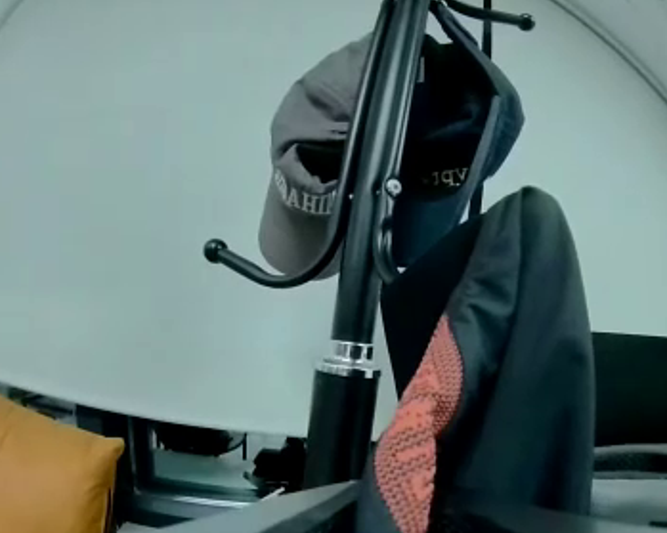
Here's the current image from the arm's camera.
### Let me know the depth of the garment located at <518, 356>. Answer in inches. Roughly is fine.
3

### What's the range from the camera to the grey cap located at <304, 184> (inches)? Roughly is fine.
10

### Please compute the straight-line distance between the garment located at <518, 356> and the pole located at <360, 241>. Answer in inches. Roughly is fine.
5

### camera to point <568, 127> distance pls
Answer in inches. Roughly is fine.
29

